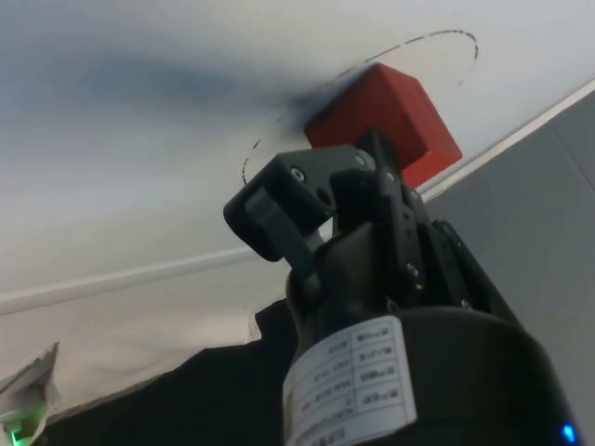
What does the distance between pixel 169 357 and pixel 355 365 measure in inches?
31.72

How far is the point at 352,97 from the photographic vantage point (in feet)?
0.884

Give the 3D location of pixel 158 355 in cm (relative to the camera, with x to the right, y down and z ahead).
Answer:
(-19.8, 17.2, 79.7)

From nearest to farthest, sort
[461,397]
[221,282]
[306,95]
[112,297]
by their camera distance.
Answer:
[461,397]
[306,95]
[112,297]
[221,282]

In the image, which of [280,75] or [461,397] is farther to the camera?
[280,75]

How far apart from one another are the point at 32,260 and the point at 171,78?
0.152 meters

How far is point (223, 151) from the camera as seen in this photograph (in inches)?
11.14

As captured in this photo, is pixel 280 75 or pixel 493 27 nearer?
pixel 280 75

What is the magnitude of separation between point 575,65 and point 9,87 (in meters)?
0.392

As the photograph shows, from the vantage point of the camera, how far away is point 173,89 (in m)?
0.212

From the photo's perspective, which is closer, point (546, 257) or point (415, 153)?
point (415, 153)

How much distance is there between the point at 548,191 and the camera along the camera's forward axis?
941mm

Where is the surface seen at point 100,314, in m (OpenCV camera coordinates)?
(-0.162, 0.067, 0.465)

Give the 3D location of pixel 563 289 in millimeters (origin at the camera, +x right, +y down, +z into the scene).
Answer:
(439, 94, 947)

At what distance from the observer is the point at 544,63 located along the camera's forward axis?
0.383m

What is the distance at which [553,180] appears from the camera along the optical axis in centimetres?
93.2

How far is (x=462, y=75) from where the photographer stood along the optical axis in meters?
0.329

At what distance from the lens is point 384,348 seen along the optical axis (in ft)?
0.355

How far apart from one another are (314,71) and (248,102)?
3.2 centimetres

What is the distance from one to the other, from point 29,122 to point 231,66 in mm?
74

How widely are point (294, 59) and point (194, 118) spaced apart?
4.8 cm

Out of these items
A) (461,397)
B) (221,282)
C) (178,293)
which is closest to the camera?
(461,397)

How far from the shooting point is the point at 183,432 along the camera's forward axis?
101.9cm
